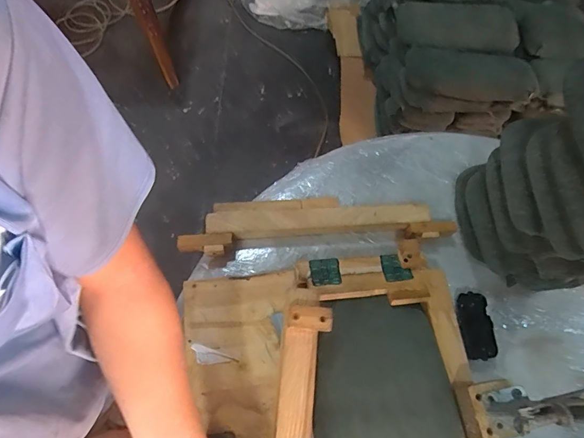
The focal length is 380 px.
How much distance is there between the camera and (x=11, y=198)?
0.21 m

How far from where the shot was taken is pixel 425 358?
535 millimetres

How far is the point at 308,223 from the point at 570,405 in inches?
17.64

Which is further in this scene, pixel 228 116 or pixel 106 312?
pixel 228 116

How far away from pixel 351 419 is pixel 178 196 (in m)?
1.32

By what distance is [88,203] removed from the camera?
280mm

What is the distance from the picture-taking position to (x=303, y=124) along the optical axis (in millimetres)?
1806

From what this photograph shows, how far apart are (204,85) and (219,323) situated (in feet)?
5.07

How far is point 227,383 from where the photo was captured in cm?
57.7

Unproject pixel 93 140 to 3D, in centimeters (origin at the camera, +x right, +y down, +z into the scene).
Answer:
(-12.9, -5.1, 26.0)

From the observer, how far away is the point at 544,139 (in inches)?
19.76

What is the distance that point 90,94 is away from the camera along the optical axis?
25.0 centimetres

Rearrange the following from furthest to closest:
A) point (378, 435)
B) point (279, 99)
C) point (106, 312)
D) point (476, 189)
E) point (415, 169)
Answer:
point (279, 99) → point (415, 169) → point (476, 189) → point (378, 435) → point (106, 312)

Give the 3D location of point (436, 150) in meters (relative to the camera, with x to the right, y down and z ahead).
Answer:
(0.310, -0.146, 0.805)

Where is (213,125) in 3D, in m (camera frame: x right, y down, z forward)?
(-0.355, -0.428, 1.793)

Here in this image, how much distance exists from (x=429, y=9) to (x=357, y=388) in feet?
4.61

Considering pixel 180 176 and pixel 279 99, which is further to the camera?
pixel 279 99

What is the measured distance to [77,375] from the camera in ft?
1.35

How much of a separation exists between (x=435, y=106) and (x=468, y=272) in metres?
0.81

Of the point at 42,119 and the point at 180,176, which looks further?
the point at 180,176

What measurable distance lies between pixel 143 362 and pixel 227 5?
220.9cm

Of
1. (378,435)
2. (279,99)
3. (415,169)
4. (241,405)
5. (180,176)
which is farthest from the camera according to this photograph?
(279,99)

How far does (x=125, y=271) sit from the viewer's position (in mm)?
369
